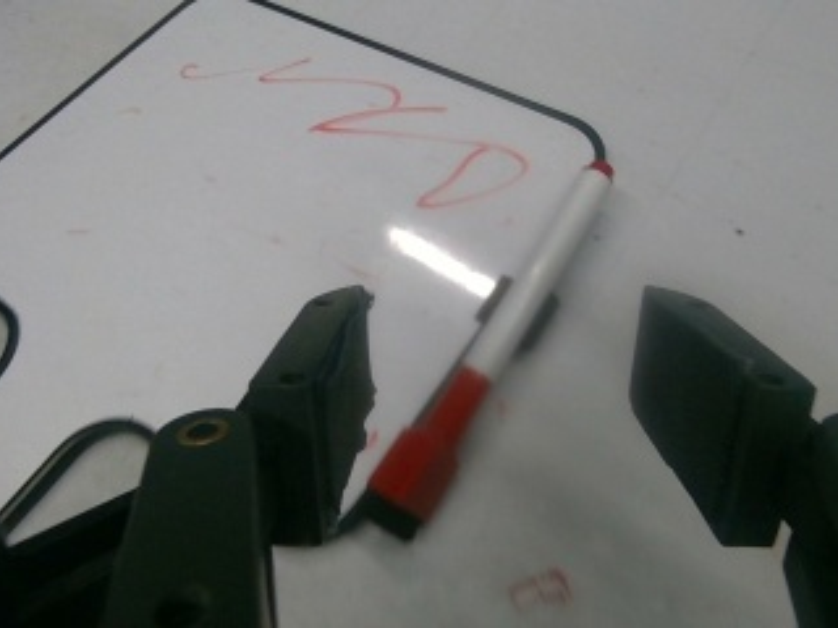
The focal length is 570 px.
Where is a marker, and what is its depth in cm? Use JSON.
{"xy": [415, 474], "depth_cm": 14.0}
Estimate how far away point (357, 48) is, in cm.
23.2
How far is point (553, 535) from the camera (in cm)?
14.2
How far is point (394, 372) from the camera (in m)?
0.16
